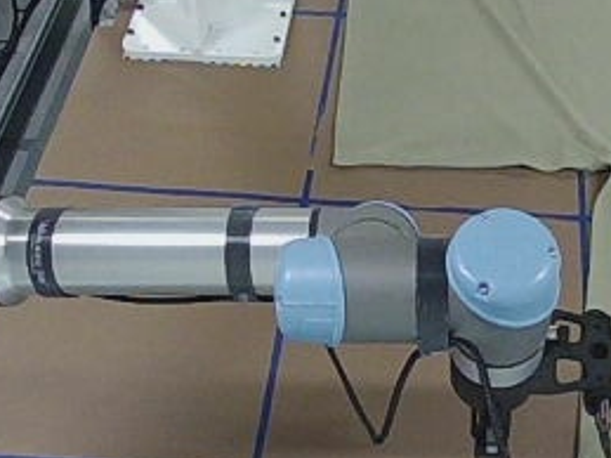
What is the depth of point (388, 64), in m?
1.401
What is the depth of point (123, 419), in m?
1.061
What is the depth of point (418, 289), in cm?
58.4
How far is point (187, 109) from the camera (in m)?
1.353
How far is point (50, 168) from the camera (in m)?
1.276
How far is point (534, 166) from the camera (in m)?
1.287
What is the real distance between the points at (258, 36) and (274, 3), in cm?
7.8
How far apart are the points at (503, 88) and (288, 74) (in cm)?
34.5
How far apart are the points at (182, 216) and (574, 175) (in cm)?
69.6
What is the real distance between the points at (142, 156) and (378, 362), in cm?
49.4
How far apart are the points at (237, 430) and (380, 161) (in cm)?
44.6
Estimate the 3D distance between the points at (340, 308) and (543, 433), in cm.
54.7
